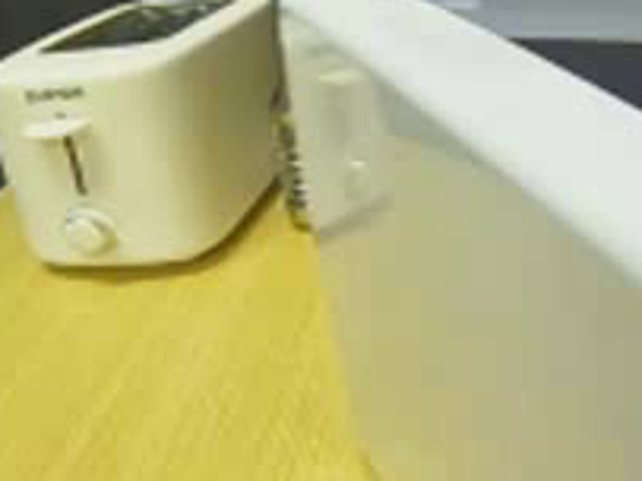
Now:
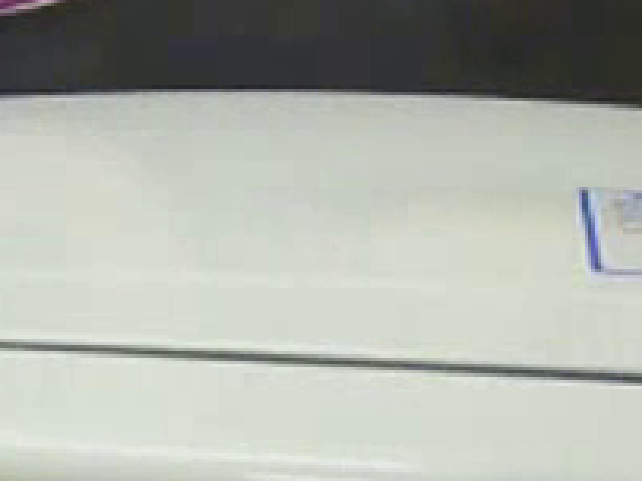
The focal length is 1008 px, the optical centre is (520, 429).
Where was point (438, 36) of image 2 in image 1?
out of view
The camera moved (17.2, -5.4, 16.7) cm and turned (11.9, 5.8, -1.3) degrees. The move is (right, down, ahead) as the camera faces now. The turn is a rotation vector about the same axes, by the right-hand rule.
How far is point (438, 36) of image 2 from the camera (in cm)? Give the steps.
Match in image 1: out of view, so can't triangulate
Depth by eye ≈ 44.6 cm
